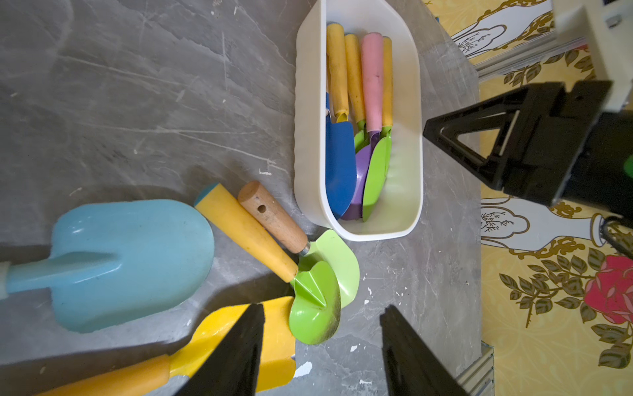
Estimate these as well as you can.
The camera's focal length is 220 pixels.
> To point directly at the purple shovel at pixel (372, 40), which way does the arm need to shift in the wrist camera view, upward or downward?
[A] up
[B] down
[A] up
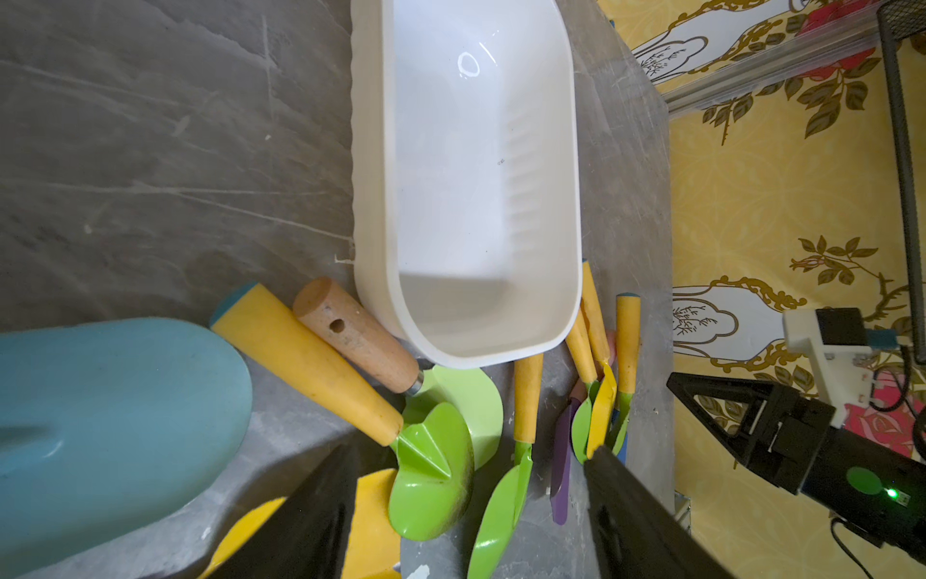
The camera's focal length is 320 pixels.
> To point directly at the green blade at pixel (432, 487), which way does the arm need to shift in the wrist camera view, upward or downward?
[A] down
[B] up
[A] down
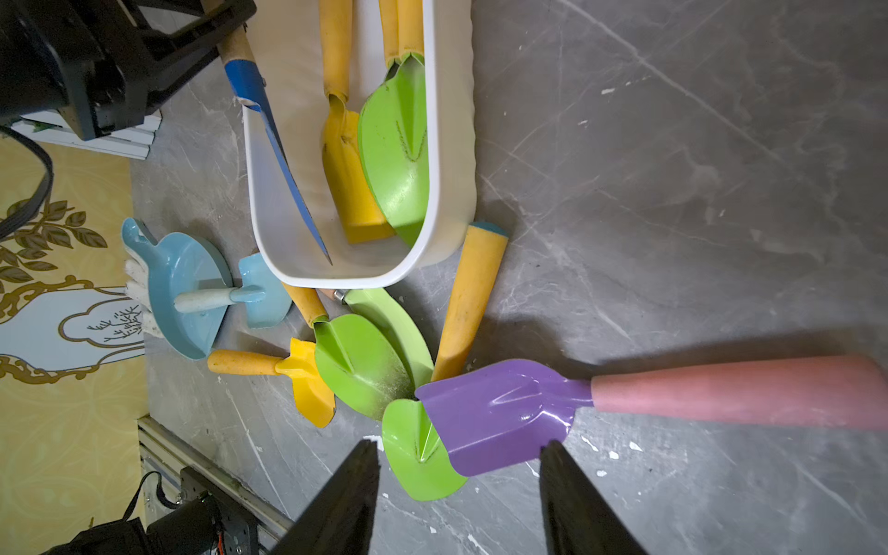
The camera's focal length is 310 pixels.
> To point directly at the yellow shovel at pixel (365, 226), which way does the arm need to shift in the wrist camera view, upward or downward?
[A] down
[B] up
[B] up
